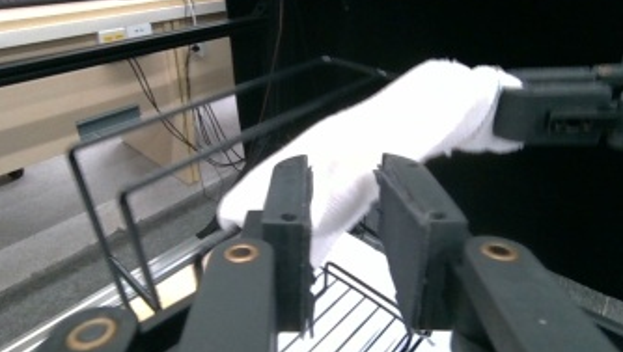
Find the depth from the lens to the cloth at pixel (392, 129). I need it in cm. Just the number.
15.6

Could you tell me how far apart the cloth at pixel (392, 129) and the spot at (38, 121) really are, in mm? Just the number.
1323

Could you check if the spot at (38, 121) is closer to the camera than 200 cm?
yes

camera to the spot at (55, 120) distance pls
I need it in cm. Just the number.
120.1

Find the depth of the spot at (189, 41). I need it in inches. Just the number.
41.7

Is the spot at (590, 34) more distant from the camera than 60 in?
no

